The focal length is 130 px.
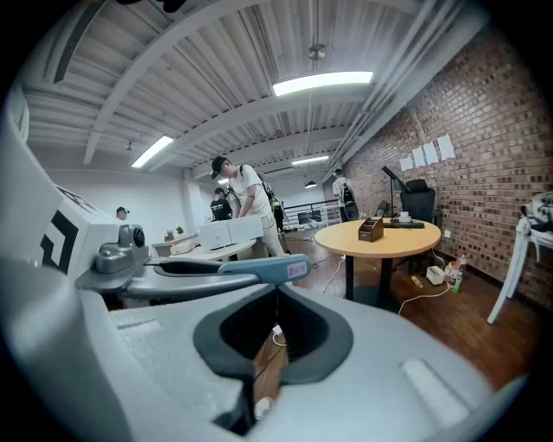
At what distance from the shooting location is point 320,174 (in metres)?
4.98

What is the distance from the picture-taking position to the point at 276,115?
93.36 inches

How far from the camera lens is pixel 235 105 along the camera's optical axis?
1.90m

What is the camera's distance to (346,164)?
14.600 feet

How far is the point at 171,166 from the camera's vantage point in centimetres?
336.8

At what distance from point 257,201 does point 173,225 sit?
11.842 ft

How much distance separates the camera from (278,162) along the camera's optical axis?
16.601 feet

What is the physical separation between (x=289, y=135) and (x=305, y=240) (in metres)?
3.01

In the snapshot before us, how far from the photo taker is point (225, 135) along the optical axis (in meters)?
2.75

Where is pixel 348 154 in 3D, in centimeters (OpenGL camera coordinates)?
(253.3, 232.0, -405.3)

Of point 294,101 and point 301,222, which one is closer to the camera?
point 294,101

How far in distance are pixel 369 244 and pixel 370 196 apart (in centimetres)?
345.1

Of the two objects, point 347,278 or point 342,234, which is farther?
point 347,278

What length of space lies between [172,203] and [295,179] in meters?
4.57

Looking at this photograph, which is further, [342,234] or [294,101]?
[294,101]

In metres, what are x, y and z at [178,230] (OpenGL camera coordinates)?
(-2.739, -0.308, -3.097)

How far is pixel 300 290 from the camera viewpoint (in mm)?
92

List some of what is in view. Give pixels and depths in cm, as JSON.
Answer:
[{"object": "knife", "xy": [264, 269], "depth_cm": 12.4}]
